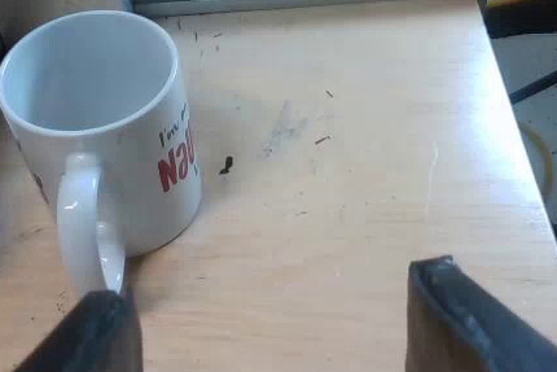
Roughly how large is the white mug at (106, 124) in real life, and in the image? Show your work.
Actual size ≈ 12.0 cm
Opposite edges: (64, 17), (156, 247)
Size in the image = √((156 − 64)² + (247 − 17)²) = 248 px
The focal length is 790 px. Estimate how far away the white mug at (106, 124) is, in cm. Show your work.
Depth = focal length × actual size / size in the image = 790 × 12.0 / 248 = 38.2 cm
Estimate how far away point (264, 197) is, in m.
0.418
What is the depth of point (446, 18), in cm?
50.2
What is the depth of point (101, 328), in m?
0.106
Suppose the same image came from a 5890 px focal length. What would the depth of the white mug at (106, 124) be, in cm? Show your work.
Depth = focal length × actual size / size in the image = 5890 × 12.0 / 248 = 285.0 cm
